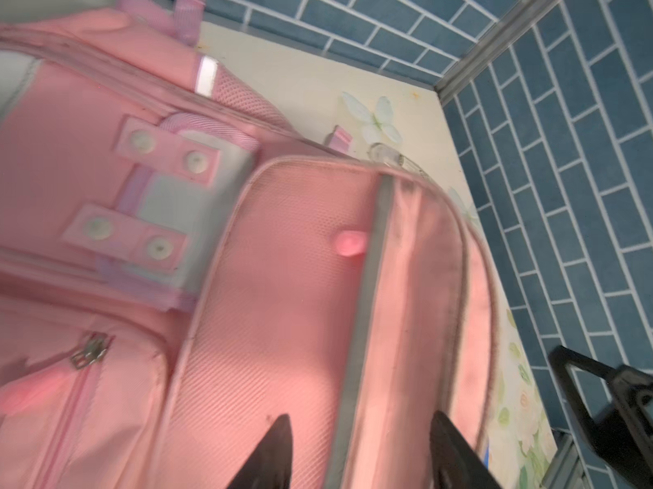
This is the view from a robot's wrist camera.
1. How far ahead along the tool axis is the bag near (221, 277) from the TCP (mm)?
Depth-wise, along the approach, the bag near (221, 277) lies in front of the fingers by 100 mm.
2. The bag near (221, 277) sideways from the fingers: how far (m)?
The horizontal offset in the image from the tool tip to the bag near (221, 277) is 0.089 m left.
